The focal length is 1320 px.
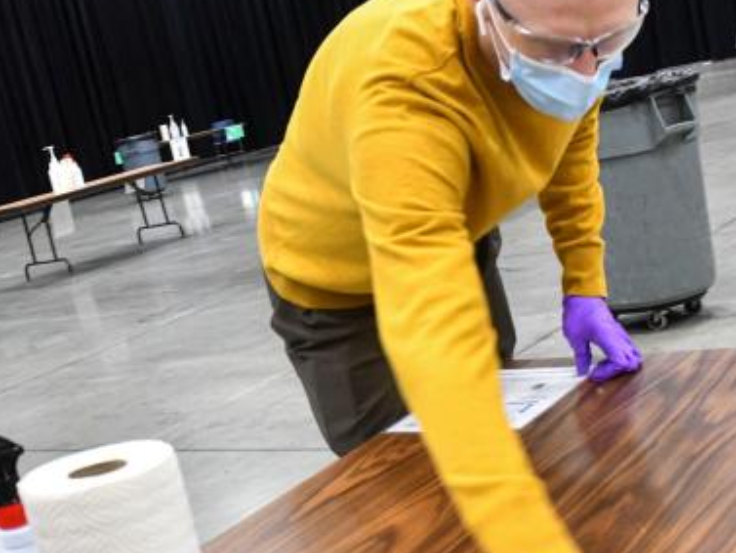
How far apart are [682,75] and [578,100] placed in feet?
10.3

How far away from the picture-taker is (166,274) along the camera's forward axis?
8869 millimetres

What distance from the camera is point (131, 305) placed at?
7.87 m

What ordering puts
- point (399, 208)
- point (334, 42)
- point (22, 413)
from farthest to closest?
point (22, 413), point (334, 42), point (399, 208)

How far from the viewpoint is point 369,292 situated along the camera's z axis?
1973 mm

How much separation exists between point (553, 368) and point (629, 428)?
0.36 m

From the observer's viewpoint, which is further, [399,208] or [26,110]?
[26,110]

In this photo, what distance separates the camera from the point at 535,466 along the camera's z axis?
149cm

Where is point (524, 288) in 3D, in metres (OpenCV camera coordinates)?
(0.71, 0.06, 6.08)

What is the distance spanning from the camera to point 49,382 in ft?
20.2

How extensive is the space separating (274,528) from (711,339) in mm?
3317

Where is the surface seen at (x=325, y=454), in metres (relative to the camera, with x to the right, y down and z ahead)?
(-0.14, 0.56, 4.16)

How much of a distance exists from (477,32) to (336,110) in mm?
229

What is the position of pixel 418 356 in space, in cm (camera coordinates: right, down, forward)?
(5, 7, 123)

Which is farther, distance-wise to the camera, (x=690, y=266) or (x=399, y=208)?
(x=690, y=266)

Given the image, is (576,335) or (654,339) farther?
(654,339)

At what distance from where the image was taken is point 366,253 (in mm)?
1881

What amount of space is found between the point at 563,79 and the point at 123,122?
17.4 meters

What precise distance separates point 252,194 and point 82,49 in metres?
5.73

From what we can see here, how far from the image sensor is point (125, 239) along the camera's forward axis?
11.6 metres

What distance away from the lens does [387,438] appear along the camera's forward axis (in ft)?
5.67

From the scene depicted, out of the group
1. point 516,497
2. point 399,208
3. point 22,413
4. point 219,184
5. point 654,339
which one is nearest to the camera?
point 516,497

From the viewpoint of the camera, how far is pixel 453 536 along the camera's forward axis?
1.33m
